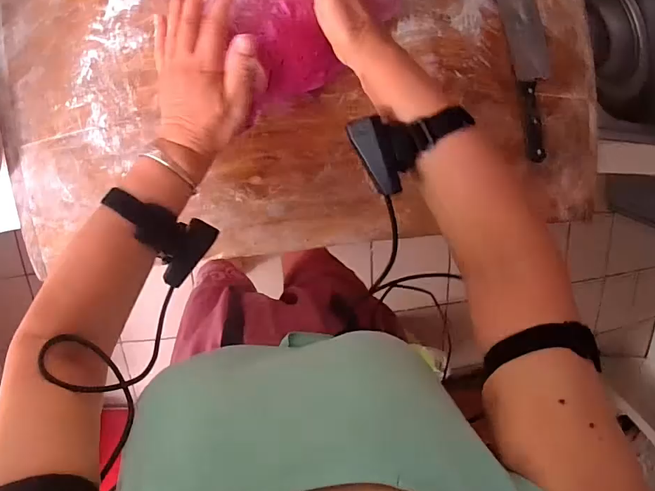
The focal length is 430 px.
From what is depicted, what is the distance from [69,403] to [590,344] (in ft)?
1.29

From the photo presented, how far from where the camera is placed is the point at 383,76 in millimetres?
358

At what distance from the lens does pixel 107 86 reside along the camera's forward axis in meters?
0.44

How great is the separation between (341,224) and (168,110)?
256mm

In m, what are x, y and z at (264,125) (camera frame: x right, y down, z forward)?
(-0.069, -0.140, 0.488)

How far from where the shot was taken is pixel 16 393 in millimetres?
238

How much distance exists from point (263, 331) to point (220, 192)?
173 mm

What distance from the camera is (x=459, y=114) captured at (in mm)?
350

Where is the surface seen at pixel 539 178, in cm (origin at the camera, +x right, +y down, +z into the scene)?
(32.7, -10.4, 59.4)

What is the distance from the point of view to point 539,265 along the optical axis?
0.34m

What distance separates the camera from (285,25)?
0.40 metres

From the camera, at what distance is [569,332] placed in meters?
0.28

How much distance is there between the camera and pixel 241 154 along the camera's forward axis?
0.49 meters

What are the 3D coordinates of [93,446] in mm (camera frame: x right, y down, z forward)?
(-169, 151, 262)

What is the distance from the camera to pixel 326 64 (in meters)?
0.46
